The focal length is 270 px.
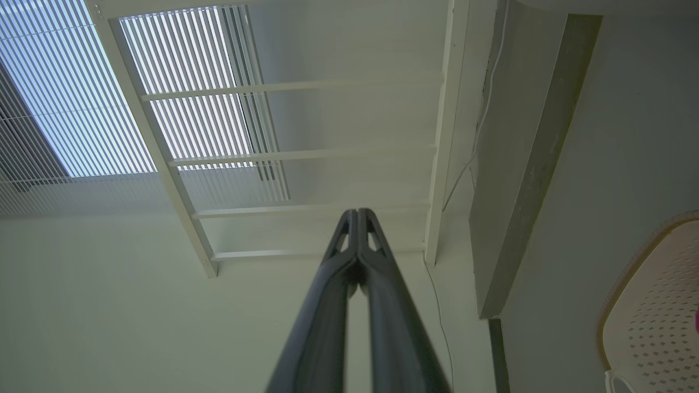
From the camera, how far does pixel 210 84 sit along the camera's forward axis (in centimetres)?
79.0

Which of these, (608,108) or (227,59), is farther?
(227,59)

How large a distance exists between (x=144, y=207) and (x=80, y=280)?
1.307 feet

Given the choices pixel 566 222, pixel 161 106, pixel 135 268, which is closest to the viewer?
pixel 566 222

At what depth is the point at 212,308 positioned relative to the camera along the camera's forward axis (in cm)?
101.7

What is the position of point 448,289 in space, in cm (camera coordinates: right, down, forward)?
(36.6, 34.4, 98.1)

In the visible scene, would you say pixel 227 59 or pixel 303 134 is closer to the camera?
pixel 227 59

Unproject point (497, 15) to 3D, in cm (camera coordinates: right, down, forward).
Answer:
(41.6, -50.9, 72.6)

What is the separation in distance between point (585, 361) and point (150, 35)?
137.0 cm

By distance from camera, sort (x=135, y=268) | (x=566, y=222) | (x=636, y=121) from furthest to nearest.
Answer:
(x=135, y=268), (x=566, y=222), (x=636, y=121)

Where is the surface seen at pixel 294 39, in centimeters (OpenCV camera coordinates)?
(-17.6, -50.5, 84.2)

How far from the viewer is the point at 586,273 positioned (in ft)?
1.86

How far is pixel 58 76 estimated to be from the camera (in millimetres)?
906

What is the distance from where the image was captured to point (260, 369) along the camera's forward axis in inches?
36.86

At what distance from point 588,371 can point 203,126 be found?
1.22 meters

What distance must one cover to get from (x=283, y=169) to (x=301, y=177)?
9.1 cm

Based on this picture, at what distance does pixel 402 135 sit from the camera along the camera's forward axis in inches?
39.80

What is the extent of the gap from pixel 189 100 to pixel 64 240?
3.318 ft

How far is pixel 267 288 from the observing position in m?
1.03

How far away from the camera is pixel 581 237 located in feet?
1.89

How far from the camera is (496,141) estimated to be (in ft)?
2.59

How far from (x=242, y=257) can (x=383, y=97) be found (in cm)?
80.9

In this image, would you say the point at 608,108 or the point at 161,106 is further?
the point at 161,106
